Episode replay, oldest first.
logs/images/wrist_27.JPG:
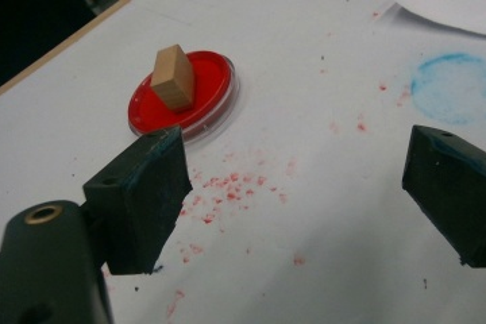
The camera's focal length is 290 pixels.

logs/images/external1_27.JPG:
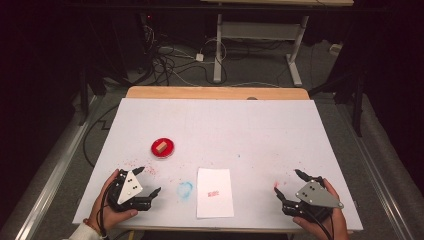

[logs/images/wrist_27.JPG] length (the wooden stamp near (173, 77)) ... 0.040 metres
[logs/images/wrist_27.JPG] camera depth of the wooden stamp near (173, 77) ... 0.164 metres
